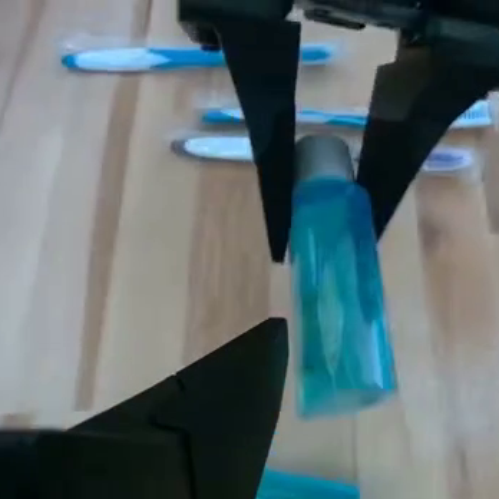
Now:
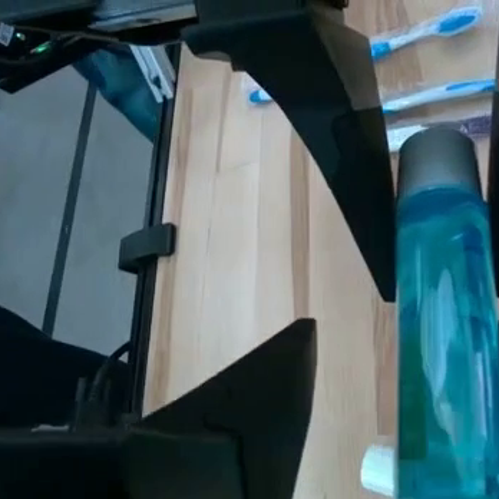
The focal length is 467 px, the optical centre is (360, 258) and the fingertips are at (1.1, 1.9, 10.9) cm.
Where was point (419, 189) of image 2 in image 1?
[317, 178]
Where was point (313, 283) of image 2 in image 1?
[115, 285]
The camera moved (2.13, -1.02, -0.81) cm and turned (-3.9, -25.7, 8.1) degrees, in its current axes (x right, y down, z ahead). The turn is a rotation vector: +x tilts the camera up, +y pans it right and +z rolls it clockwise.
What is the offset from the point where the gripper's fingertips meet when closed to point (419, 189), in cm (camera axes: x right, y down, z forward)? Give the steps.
In image 1: (317, 178)
Lens distortion: small
Without the rotation = (317, 178) rotated by (3.9, 25.7, -8.1) degrees = (520, 131)
Disparity in x = 520 - 419 = 101 px
Pixels from centre = 520 - 360 = 160 px
Depth = (focal length × move right - pixels from centre × move ahead) / disparity = (467 × 2.13 - 160 × (-0.81)) / 101 = (994.71 - (-129.6)) / 101 = 1124.31 / 101 = 11.1 cm
Right of the camera = (x - centre x) × depth / focal length = (419 - 360) × 11.1 / 467 = 1.4 cm
Down from the camera = (y - centre y) × depth / focal length = (189 - 258) × 11.1 / 467 = -1.6 cm
From the fingertips = (right, down, depth) - fingertips = (1.4, -1.6, 11.1) - (1.1, 1.9, 10.9) = (0.3, -3.5, 0.2) cm
Would the fingertips close on that exact spot? no
